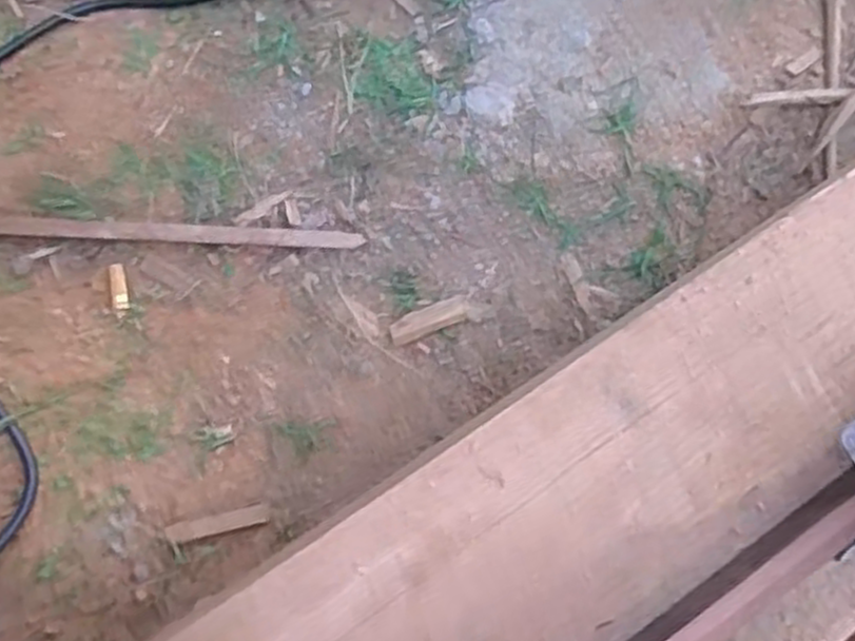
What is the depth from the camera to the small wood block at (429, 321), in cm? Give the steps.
Edge pixels: (390, 337), (469, 303)
Physical size across the line of sight ≈ 5.5 cm
Apparent size = sqrt((469 - 390)^2 + (337 - 303)^2) = 86 px
Focal length ≈ 810 px
Depth = focal length * physical size / apparent size = 810 * 5.5 / 86 = 51.8 cm
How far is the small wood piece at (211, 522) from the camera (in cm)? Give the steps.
Edge pixels: (163, 537), (271, 513)
Physical size across the line of sight ≈ 6.6 cm
Apparent size = sqrt((271 - 163)^2 + (537 - 513)^2) = 111 px
Depth = focal length * physical size / apparent size = 810 * 6.6 / 111 = 48.2 cm
